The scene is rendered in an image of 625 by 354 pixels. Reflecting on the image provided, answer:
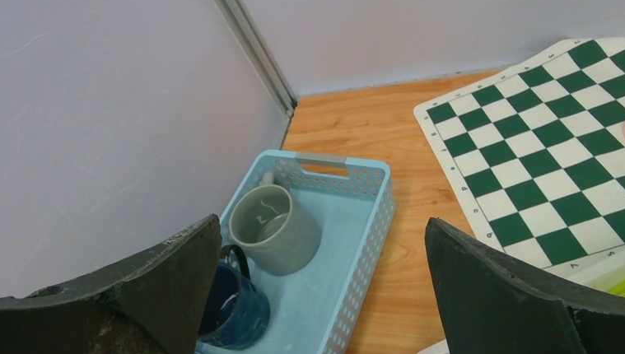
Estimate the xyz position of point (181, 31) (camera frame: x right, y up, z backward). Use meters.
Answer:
(-0.187, 0.208, -0.517)

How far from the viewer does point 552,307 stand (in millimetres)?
65

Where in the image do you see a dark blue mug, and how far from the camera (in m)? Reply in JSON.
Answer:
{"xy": [235, 307], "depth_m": 0.391}

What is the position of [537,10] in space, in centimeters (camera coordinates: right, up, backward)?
(32.8, 24.3, -50.4)

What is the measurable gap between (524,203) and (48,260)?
0.520 meters

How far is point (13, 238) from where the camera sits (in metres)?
0.326

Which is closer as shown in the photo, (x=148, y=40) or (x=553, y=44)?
(x=148, y=40)

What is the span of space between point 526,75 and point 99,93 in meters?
0.585

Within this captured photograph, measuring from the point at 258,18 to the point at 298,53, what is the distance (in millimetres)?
91

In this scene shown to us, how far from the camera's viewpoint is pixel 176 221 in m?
0.492

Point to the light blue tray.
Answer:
(358,230)

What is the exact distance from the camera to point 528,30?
0.529 meters

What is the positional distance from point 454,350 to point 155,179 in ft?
1.421

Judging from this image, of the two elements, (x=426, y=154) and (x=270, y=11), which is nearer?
(x=426, y=154)

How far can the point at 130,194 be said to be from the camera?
43.3cm

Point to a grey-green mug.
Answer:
(272, 230)

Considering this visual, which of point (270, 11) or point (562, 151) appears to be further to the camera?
point (270, 11)

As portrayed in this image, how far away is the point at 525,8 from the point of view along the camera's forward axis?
19.89 inches

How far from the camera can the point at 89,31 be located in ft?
1.302

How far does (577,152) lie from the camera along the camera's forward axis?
429 millimetres
